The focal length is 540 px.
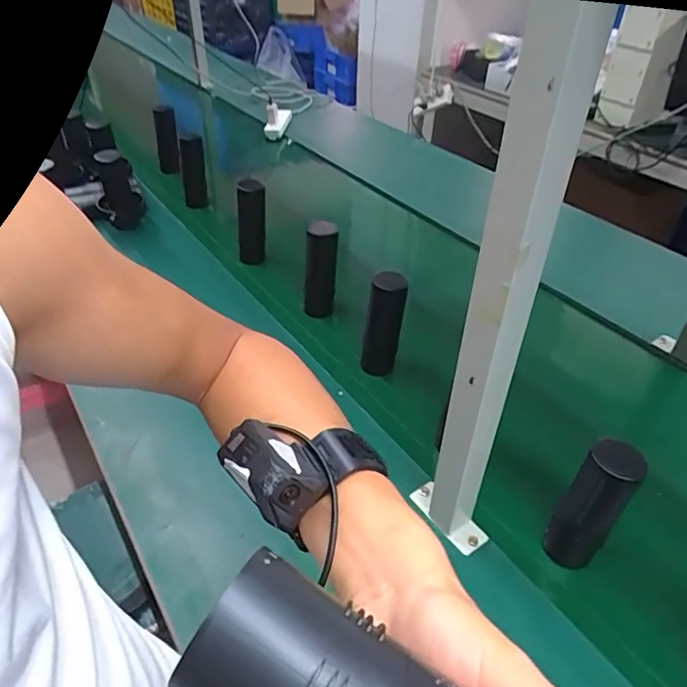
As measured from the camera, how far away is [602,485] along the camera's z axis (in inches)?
20.84

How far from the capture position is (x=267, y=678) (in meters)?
0.17

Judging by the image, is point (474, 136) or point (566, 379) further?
point (474, 136)

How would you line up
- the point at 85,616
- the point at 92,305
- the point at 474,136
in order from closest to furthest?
the point at 92,305
the point at 85,616
the point at 474,136

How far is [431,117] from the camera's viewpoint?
243.3cm

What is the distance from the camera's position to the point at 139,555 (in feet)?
2.02

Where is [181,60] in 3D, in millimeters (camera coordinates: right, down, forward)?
(-664, -1157, 2195)

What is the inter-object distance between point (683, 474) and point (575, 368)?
0.27m

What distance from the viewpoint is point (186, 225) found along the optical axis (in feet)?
4.30

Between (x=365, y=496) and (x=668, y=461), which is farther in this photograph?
(x=668, y=461)

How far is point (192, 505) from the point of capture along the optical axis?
675mm

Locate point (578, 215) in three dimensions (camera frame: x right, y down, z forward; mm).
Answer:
(596, -325, 1362)

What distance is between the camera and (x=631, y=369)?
1.02m

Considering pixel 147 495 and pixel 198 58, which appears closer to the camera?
pixel 147 495

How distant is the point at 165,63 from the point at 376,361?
6.522ft

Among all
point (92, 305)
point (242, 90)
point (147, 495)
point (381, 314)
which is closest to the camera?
point (92, 305)

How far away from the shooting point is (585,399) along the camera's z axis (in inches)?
46.08

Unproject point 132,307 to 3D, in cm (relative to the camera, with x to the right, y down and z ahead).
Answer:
(-11.3, -1.9, 28.7)

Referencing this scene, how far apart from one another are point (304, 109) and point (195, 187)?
3.274 feet

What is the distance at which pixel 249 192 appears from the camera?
1.05 metres

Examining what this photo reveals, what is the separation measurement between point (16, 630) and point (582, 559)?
0.57 metres

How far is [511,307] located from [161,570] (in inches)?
30.33

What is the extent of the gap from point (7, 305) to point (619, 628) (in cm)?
65.6
